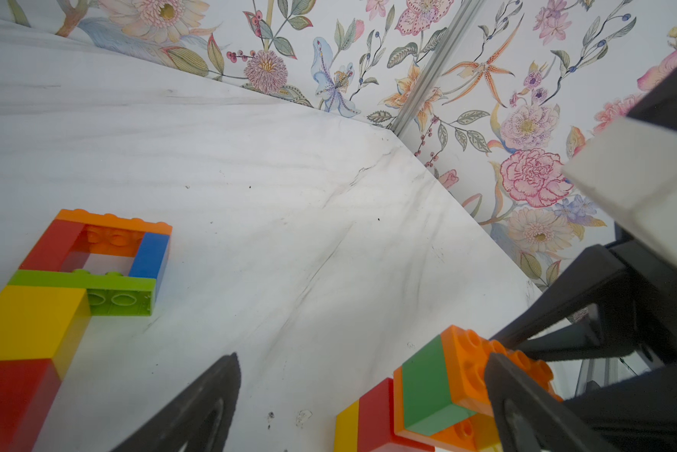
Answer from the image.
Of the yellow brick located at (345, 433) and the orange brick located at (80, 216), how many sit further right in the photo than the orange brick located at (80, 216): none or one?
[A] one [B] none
A
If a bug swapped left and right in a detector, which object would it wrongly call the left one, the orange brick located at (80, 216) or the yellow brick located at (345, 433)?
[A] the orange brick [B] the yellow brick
B
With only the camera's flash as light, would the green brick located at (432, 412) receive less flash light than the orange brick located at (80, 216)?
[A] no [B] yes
A
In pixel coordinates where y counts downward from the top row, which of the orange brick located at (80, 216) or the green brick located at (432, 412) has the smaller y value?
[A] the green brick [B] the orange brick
B
